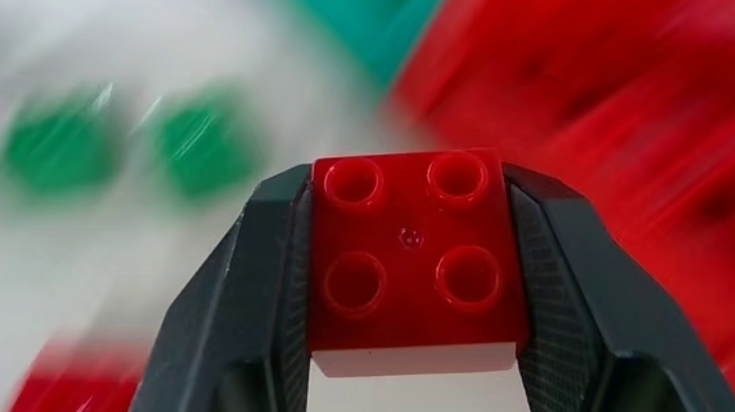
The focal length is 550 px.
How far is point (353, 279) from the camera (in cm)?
8.1
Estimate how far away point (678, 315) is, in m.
0.059
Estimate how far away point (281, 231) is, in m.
0.073
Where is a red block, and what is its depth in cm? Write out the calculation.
Pixel: (414, 249)
Opposite edges: (418, 154), (418, 346)
Size in the image = 346 − 154 = 192 px
True size ≈ 3.0 cm
Distance from the camera = focal length × true size ÷ size in the image = 550 × 3.0 ÷ 192 = 8.6 cm
